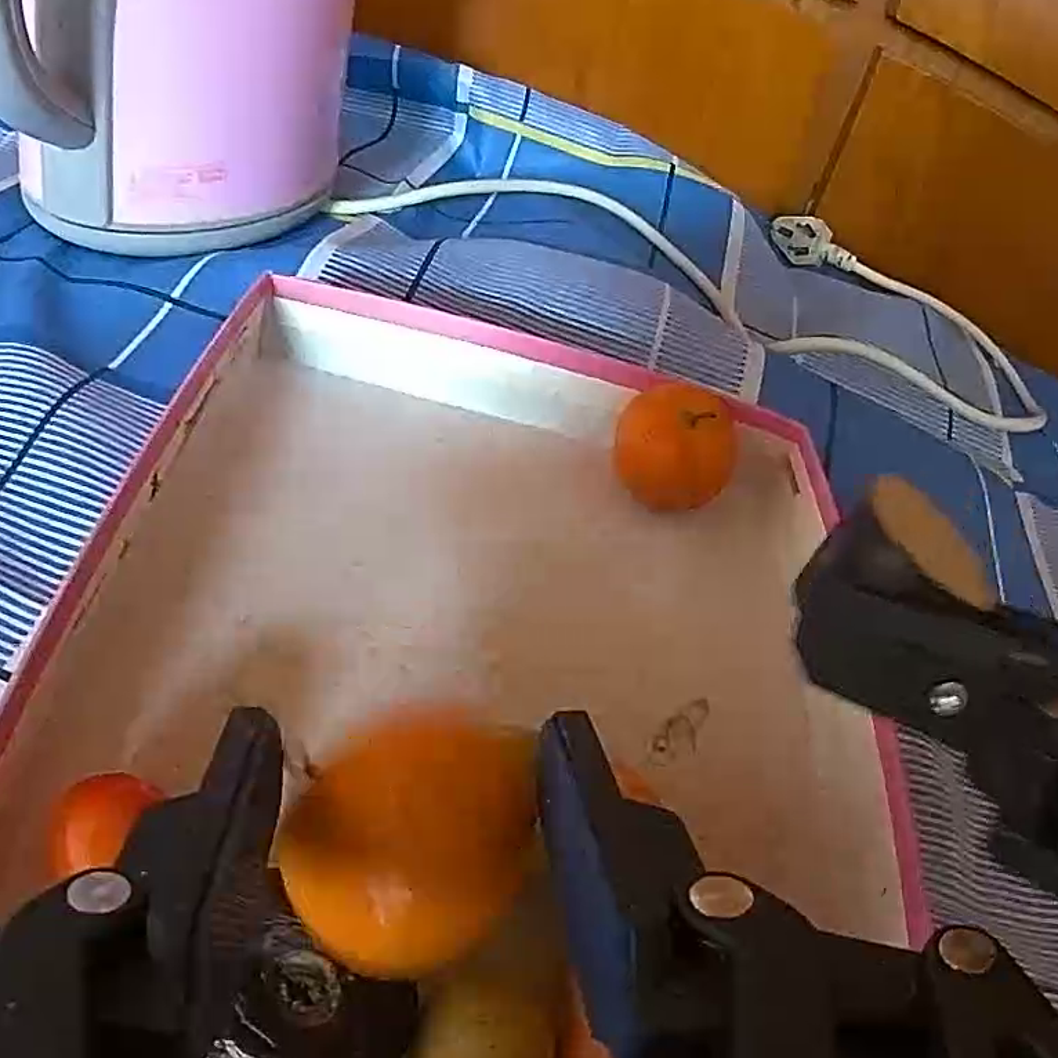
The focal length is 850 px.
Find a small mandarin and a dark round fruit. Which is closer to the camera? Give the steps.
Small mandarin: at (676, 448), depth ≈ 23.6 cm
Dark round fruit: at (310, 1025), depth ≈ 11.5 cm
Compare the depths: 11.5 < 23.6
Closer: dark round fruit
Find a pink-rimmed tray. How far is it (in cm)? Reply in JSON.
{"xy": [192, 445], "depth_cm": 21.9}
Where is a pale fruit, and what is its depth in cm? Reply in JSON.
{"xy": [482, 1053], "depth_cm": 11.7}
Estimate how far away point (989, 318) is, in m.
0.45
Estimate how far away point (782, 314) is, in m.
0.38
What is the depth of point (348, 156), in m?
0.41
